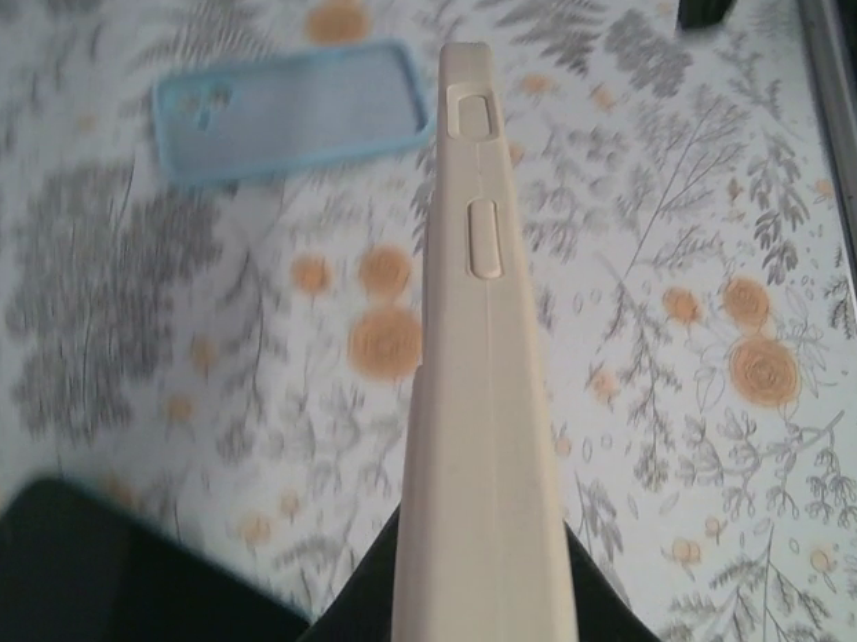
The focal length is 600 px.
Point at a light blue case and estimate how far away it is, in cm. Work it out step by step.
Pixel: (261, 119)
Edge pixels: (156, 137), (424, 90)
Apparent size = √((424 - 156)² + (137 - 90)²) = 272 px
Physical size ≈ 15.8 cm
Depth = focal length · physical size / apparent size = 600 · 15.8 / 272 = 34.9 cm
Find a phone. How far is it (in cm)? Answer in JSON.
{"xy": [73, 576], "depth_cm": 25.0}
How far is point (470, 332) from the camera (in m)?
0.069
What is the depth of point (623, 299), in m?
0.329
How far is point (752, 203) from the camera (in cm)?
36.1
